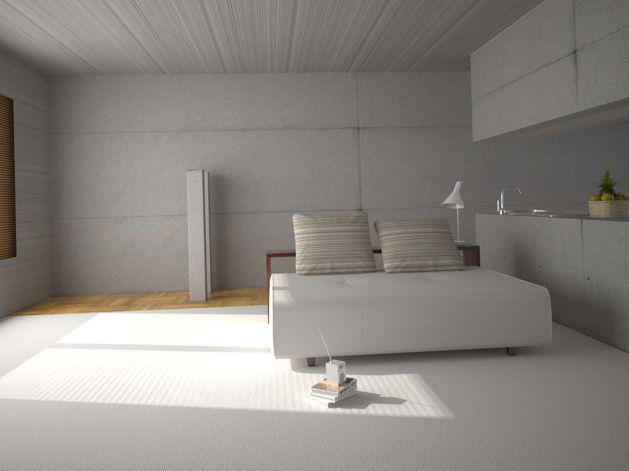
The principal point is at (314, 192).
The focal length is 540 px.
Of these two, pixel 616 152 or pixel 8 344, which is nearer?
pixel 8 344

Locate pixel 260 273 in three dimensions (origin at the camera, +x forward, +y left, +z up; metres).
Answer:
(7.93, 0.79, -1.20)

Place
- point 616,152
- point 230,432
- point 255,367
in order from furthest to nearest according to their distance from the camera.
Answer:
1. point 616,152
2. point 255,367
3. point 230,432

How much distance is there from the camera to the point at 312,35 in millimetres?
6222

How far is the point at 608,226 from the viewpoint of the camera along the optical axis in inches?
174

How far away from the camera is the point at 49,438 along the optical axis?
294cm

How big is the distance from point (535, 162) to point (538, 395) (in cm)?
560

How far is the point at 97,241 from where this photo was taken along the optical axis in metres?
7.76

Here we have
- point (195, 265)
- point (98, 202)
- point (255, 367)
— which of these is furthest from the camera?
point (98, 202)

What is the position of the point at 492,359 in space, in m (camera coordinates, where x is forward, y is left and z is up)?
(4.13, -1.36, -1.27)

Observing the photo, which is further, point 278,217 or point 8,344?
point 278,217

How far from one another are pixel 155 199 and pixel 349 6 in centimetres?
412

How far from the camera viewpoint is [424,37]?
254 inches

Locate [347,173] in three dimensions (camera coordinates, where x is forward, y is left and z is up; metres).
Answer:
(8.06, -0.49, 0.27)

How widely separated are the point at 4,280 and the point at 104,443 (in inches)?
168

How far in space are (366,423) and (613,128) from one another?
7.29 metres

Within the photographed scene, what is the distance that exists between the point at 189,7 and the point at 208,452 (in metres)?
4.02

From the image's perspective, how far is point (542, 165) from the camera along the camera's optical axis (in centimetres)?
830

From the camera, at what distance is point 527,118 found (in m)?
5.75

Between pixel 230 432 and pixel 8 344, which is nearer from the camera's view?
pixel 230 432

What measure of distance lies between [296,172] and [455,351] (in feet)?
13.8

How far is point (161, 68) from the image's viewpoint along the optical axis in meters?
7.53

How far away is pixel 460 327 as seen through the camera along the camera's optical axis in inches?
161
